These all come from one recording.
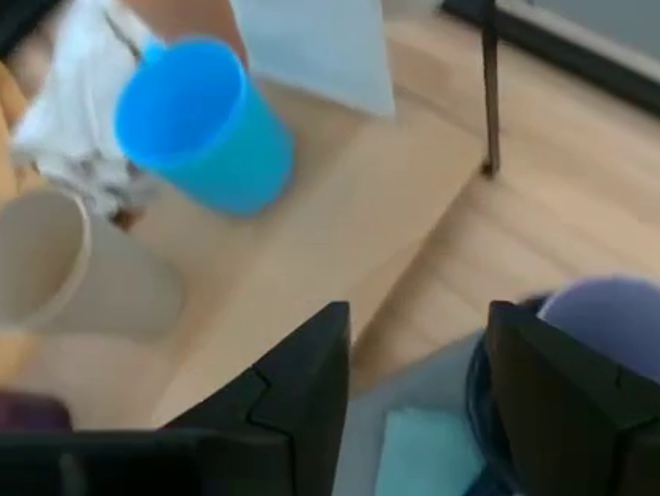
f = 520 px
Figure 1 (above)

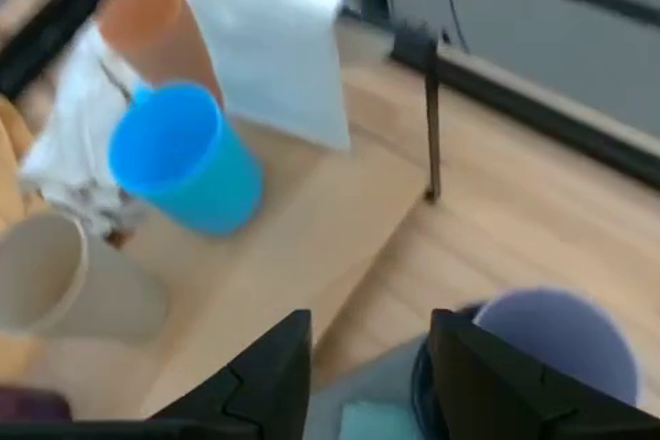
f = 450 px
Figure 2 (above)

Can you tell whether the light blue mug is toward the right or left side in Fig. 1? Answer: Left.
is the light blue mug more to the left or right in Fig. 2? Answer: Left.
